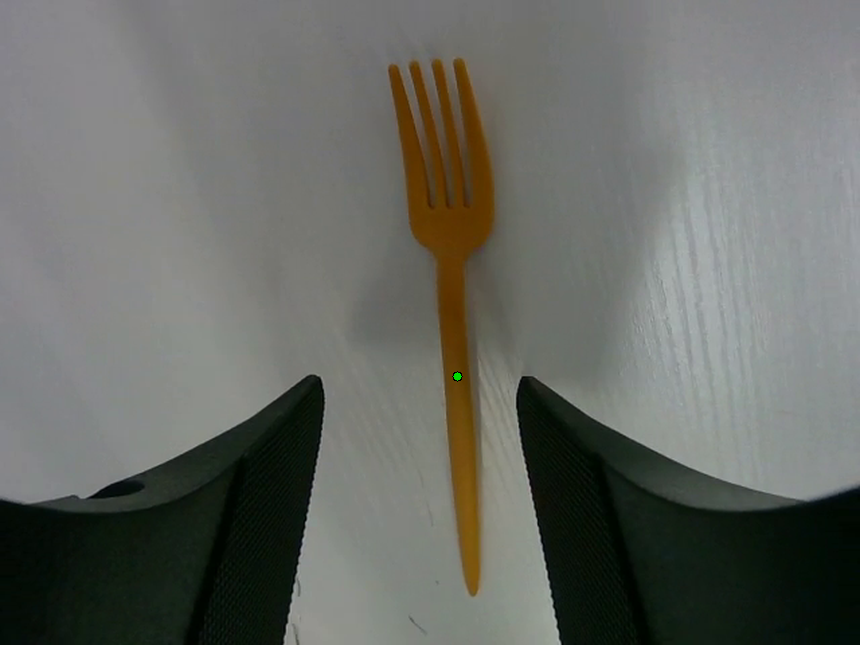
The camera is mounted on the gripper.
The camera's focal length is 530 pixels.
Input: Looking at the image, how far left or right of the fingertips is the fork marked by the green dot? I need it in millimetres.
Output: right by 11
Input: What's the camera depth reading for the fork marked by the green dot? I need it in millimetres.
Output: 156
